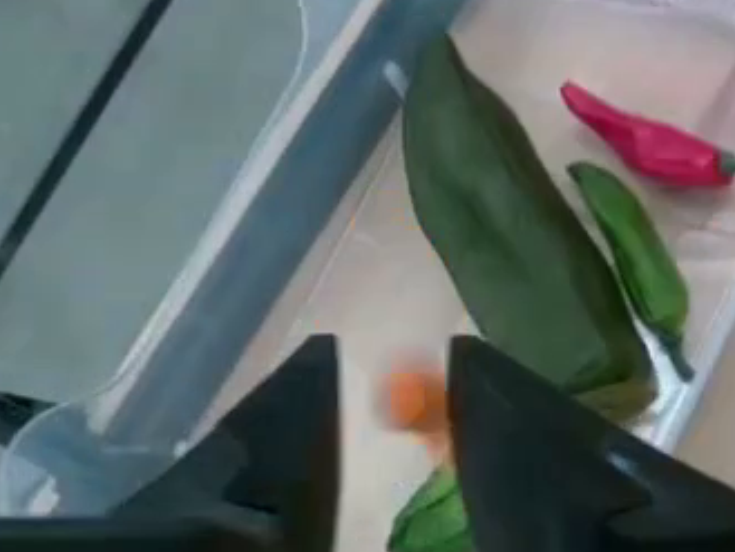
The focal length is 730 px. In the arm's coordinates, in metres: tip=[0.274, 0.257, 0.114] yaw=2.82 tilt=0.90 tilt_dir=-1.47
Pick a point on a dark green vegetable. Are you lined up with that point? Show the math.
Dark green vegetable: pixel (648, 273)
Where the gripper would land if it went straight down: (554, 475)
Error right in the image ≈ 0.035 m
Error up in the image ≈ 0.046 m
Image right, in the arm's axes = (cos(yaw), sin(yaw)) = (cos(2.82), sin(2.82)) = (-0.949, 0.316)
Image up, in the arm's axes = (-sin(yaw), cos(yaw)) = (-0.316, -0.949)
Move = error right × image right + error up × image up = 0.035 × (-0.949, 0.316) + 0.046 × (-0.316, -0.949) = (-0.048, -0.033) m
Target = tip + move = (0.274, 0.257) + (-0.048, -0.033) = (0.226, 0.224) m
Length of the move = √((-0.048)² + (-0.033)²) = 0.058 m
Lined up (within 0.02 m)? 0.058 ≥ 0.02, so no
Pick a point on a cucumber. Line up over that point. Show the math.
Cucumber: pixel (526, 262)
Where the gripper would land if it went straight down: (554, 475)
Error right in the image ≈ 0.007 m (measured in the arm's xy plane; from this camera angle, the point appears left of the landing spot)
Error up in the image ≈ 0.048 m
Image right, in the arm's axes = (cos(yaw), sin(yaw)) = (cos(2.82), sin(2.82)) = (-0.949, 0.316)
Image up, in the arm's axes = (-sin(yaw), cos(yaw)) = (-0.316, -0.949)
Move = error right × image right + error up × image up = 0.007 × (-0.949, 0.316) + 0.048 × (-0.316, -0.949) = (-0.022, -0.043) m
Target = tip + move = (0.274, 0.257) + (-0.022, -0.043) = (0.252, 0.214) m
Length of the move = √((-0.022)² + (-0.043)²) = 0.048 m
Lined up already (within 0.02 m)? 0.048 ≥ 0.02, so no
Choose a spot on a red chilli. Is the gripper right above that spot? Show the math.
Red chilli: pixel (664, 153)
Where the gripper would land if it went straight down: (554, 475)
Error right in the image ≈ 0.045 m
Error up in the image ≈ 0.083 m
Image right, in the arm's axes = (cos(yaw), sin(yaw)) = (cos(2.82), sin(2.82)) = (-0.949, 0.316)
Image up, in the arm's axes = (-sin(yaw), cos(yaw)) = (-0.316, -0.949)
Move = error right × image right + error up × image up = 0.045 × (-0.949, 0.316) + 0.083 × (-0.316, -0.949) = (-0.069, -0.065) m
Target = tip + move = (0.274, 0.257) + (-0.069, -0.065) = (0.205, 0.192) m
Length of the move = √((-0.069)² + (-0.065)²) = 0.095 m
Lined up (within 0.02 m)? 0.095 ≥ 0.02, so no
